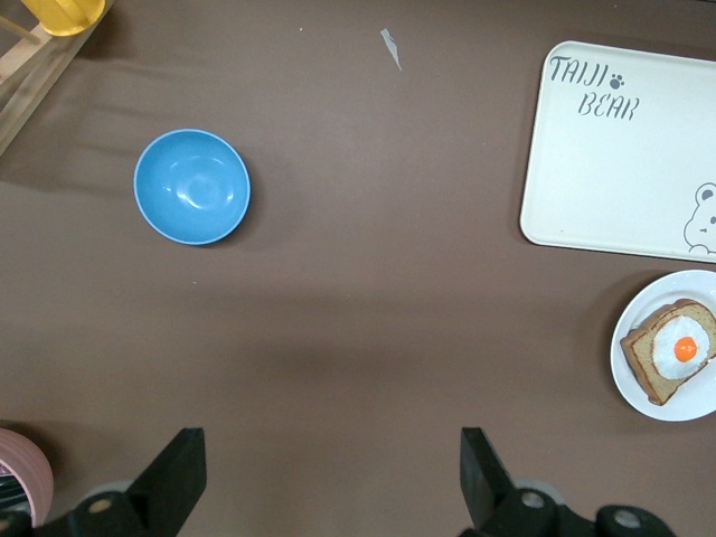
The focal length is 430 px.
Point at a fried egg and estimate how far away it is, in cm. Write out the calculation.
Location: (682, 338)
Endpoints: (681, 317), (681, 377)
Size in the image = 377 − 317 = 60 px
Real size ≈ 8.7 cm
Depth = focal length × real size / size in the image = 430 × 8.7 / 60 = 62.3 cm
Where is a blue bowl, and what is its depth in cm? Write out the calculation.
Location: (192, 187)
Endpoints: (134, 186), (250, 186)
Size in the image = 250 − 134 = 116 px
Real size ≈ 13.5 cm
Depth = focal length × real size / size in the image = 430 × 13.5 / 116 = 50.0 cm
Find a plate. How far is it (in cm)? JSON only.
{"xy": [691, 402], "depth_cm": 62.9}
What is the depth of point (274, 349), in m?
0.599
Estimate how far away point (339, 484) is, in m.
0.635
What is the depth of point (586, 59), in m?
0.568
